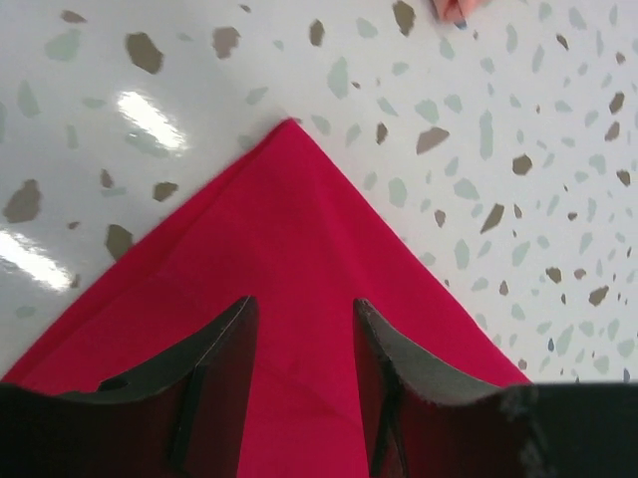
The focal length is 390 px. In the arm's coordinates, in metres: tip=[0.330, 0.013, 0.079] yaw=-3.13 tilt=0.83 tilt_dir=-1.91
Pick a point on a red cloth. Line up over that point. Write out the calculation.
Red cloth: at (280, 231)
Where the gripper would land: (265, 279)
Gap right in the image ≈ 0.008 m
Gap up in the image ≈ 0.025 m
Image right, in the arm's axes = (cos(yaw), sin(yaw)) = (cos(-3.13), sin(-3.13)) = (-1.000, -0.012)
Image up, in the arm's axes = (-sin(yaw), cos(yaw)) = (0.012, -1.000)
Move = gap right × image right + gap up × image up = 0.008 × (-1.000, -0.012) + 0.025 × (0.012, -1.000) = (-0.008, -0.025) m
Target = tip + move = (0.330, 0.013) + (-0.008, -0.025) = (0.322, -0.012) m
Length of the move = √((-0.008)² + (-0.025)²) = 0.026 m
Lined up already (within 0.02 m)? 0.026 ≥ 0.02, so no
